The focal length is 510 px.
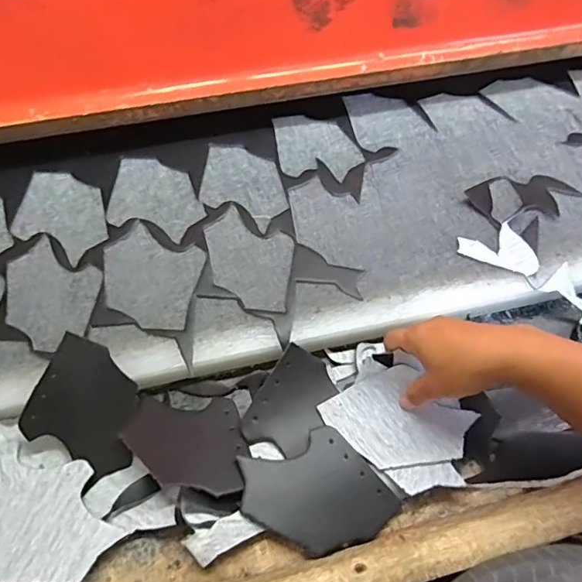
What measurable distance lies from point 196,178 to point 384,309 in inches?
10.94

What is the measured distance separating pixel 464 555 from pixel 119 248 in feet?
1.481

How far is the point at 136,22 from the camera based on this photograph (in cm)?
53.2

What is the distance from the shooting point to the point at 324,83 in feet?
2.018

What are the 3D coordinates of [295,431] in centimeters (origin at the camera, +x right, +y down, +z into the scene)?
(0.5, 13.4, 48.6)

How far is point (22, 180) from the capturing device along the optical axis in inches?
24.45

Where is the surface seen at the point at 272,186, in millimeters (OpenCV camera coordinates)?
(-22, -125, 612)

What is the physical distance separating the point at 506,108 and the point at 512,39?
8.7cm

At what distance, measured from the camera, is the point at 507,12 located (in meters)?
0.603

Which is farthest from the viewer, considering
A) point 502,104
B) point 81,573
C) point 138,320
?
point 502,104

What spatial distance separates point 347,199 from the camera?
1.981 ft

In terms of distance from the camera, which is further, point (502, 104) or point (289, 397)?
point (502, 104)

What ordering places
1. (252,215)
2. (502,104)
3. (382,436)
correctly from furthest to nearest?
(502,104) → (252,215) → (382,436)

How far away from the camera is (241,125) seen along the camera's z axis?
658 mm

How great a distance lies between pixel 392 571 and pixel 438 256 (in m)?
0.320

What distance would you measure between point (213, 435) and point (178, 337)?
4.07 inches

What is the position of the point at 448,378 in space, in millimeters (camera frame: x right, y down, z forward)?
(132, 74, 418)

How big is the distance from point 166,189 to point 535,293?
1.430 feet

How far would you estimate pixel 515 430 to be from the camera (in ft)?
1.530

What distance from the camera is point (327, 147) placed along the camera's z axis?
64.5cm

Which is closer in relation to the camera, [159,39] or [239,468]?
[239,468]

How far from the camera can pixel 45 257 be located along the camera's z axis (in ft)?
1.862
